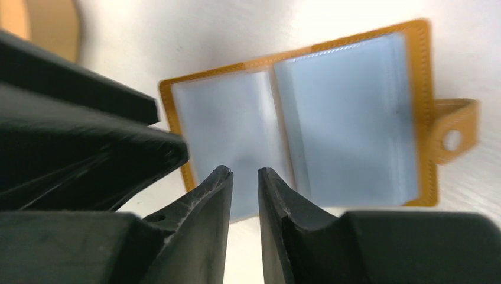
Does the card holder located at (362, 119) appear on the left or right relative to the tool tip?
From what I can see, right.
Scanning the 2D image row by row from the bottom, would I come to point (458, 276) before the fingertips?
Yes.
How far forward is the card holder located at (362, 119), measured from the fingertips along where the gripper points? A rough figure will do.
The card holder located at (362, 119): 2 centimetres.
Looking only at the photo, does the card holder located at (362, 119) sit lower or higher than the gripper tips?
In the photo, the card holder located at (362, 119) appears higher than the gripper tips.
